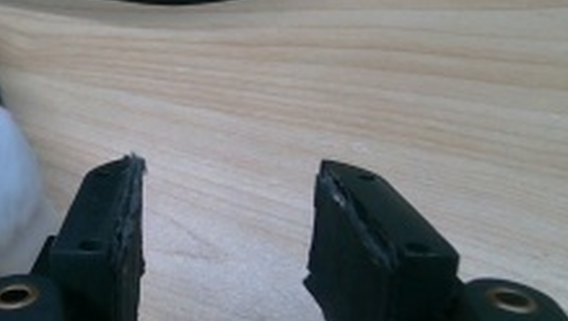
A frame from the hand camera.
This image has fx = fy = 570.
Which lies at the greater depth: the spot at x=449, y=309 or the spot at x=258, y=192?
The spot at x=258, y=192.
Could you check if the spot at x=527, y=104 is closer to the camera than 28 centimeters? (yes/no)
Yes.
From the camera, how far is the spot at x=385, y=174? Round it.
16 centimeters.
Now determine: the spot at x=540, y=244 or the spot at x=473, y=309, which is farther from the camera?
The spot at x=540, y=244.
